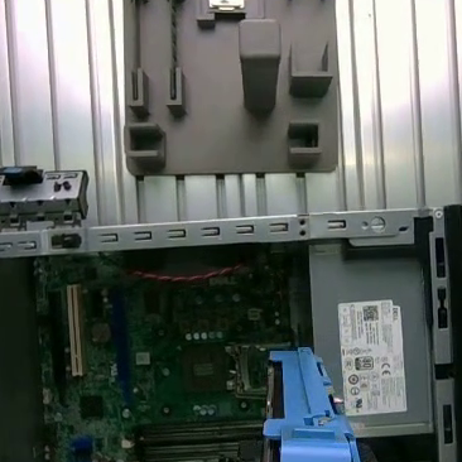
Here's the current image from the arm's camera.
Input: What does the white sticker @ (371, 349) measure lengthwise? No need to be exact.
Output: 0.08m
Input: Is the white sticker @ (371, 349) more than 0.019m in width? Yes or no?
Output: Yes
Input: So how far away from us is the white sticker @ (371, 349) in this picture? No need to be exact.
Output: 0.34m
